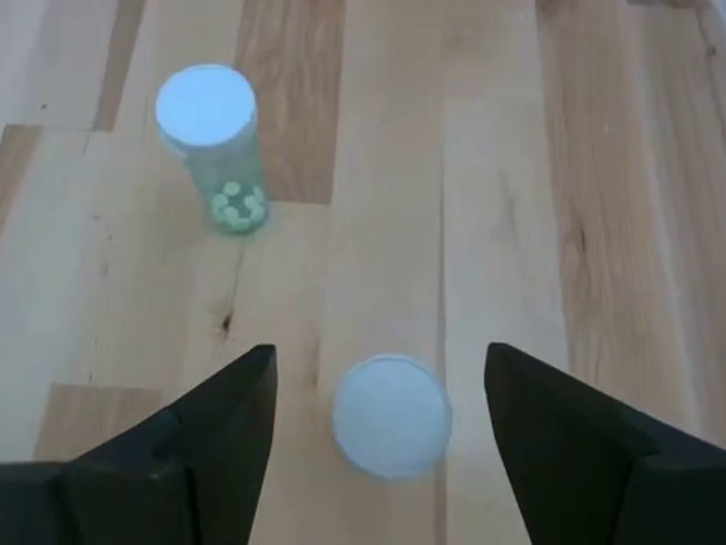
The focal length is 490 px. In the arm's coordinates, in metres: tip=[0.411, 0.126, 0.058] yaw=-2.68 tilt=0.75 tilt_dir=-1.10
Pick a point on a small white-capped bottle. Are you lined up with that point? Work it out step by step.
Small white-capped bottle: at (206, 106)
Going straight down, the gripper lands at: (357, 398)
Gap right in the picture ≈ -0.041 m
Gap up in the picture ≈ 0.065 m
Picture right, in the arm's axes = (cos(yaw), sin(yaw)) = (cos(-2.68), sin(-2.68)) = (-0.895, -0.445)
Picture up, in the arm's axes = (-sin(yaw), cos(yaw)) = (0.445, -0.895)
Move = gap right · picture right + gap up · picture up = -0.041 · (-0.895, -0.445) + 0.065 · (0.445, -0.895) = (0.066, -0.040) m
Target = tip + move = (0.411, 0.126) + (0.066, -0.040) = (0.477, 0.086) m
Distance to move = √(0.066² + (-0.040)²) = 0.077 m
Lined up (within 0.02 m)? 0.077 ≥ 0.02, so no
